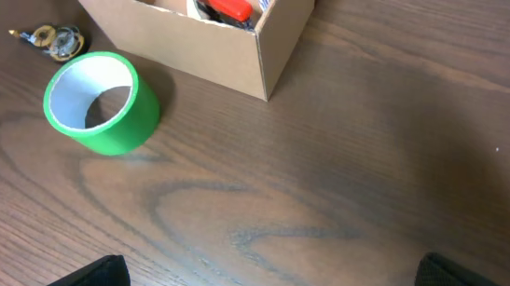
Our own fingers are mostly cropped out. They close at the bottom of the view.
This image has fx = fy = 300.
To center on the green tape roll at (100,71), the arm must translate left.
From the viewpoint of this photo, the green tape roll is 303 mm away.
